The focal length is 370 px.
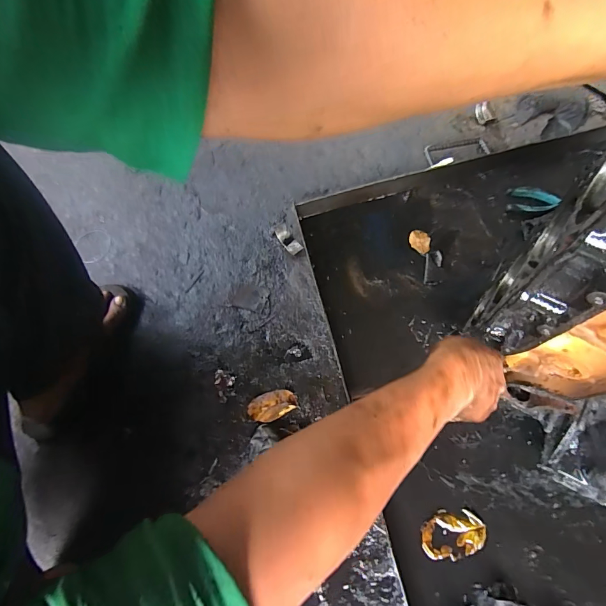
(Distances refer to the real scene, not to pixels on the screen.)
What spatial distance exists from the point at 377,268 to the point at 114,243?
0.552 meters

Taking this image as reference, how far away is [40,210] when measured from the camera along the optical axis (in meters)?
0.457

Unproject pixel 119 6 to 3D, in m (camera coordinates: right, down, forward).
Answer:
(-0.055, -0.088, 0.109)

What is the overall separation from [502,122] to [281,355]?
0.743m

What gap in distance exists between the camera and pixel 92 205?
82.4cm

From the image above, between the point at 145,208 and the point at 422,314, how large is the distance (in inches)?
24.86

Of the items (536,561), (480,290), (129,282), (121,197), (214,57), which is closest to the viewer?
(214,57)

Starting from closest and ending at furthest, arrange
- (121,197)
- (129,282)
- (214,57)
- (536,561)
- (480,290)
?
1. (214,57)
2. (536,561)
3. (480,290)
4. (129,282)
5. (121,197)

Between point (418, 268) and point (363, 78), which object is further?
point (418, 268)

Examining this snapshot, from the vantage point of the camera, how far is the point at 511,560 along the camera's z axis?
20.00 inches

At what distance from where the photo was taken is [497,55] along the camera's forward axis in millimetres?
154

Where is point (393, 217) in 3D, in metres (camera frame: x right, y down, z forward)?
(0.182, -0.172, 0.732)

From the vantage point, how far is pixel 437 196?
0.740 meters

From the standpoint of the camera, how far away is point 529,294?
351mm

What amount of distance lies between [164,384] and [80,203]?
1.616ft

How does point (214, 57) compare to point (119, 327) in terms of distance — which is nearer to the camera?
point (214, 57)

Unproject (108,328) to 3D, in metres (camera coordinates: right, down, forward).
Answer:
(-0.357, 0.047, 0.670)

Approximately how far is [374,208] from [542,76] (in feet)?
1.910

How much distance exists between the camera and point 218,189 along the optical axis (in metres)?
0.798

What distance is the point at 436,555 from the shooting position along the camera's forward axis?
1.673 feet

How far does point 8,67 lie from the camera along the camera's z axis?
0.106 metres

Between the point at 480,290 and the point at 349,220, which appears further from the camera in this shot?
the point at 349,220

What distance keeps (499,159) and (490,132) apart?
6.16 inches
